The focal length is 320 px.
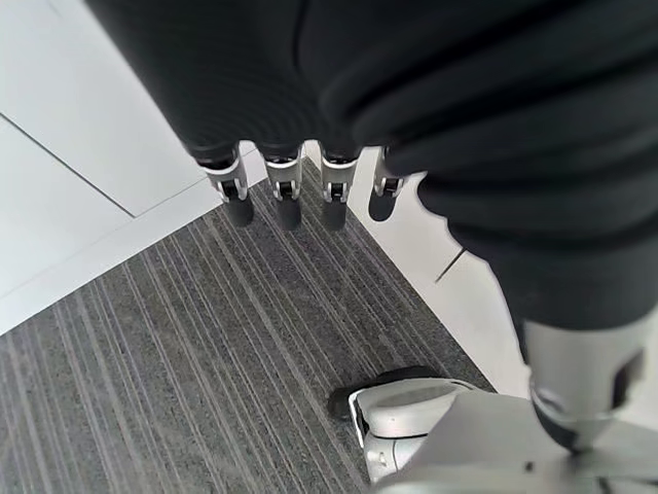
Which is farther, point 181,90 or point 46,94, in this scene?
point 46,94

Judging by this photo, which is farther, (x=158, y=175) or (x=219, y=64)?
(x=158, y=175)

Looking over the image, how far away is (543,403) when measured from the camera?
9.6 cm

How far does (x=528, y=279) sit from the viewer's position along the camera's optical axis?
0.066 meters

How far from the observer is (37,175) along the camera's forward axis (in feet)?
1.552

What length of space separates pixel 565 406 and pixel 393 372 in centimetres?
47.7

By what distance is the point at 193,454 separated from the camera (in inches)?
22.39

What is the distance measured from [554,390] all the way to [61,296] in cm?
89.6

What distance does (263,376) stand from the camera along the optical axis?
581mm

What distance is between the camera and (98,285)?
0.685 metres

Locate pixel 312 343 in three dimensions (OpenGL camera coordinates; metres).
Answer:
(-0.043, -0.140, -0.584)

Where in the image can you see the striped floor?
(206,360)

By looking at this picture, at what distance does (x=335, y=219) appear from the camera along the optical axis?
19.1 centimetres

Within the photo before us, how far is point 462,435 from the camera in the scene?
14.6cm

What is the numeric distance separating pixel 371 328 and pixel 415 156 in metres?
0.530

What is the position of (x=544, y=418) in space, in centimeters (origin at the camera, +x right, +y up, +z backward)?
(6.6, -4.8, -10.2)

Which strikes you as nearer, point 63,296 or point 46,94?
point 46,94

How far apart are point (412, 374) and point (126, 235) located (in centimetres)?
62.7
